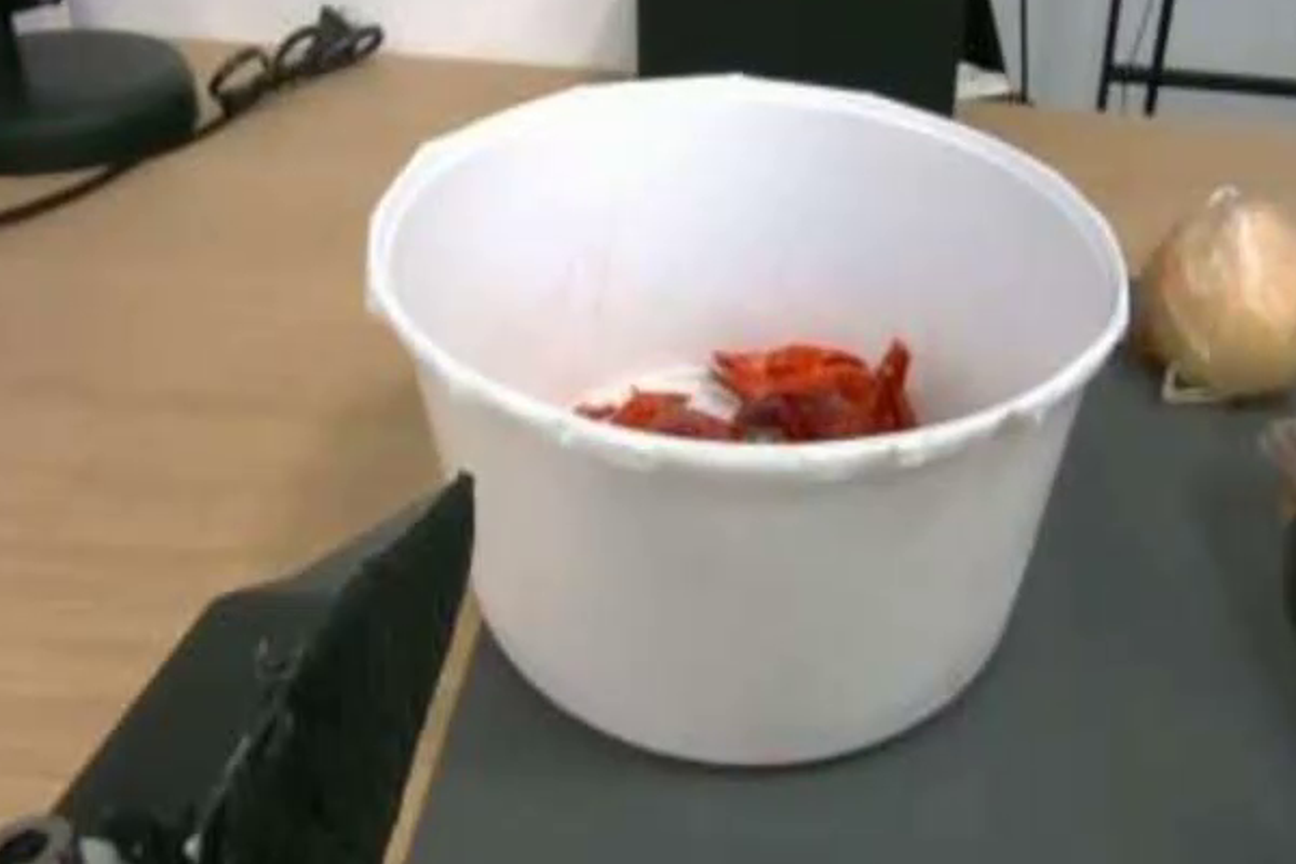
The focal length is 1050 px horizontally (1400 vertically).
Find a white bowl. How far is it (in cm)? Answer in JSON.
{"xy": [726, 601], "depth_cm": 25.5}
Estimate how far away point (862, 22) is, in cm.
64.3
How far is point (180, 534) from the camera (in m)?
0.354
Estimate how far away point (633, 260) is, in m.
0.408
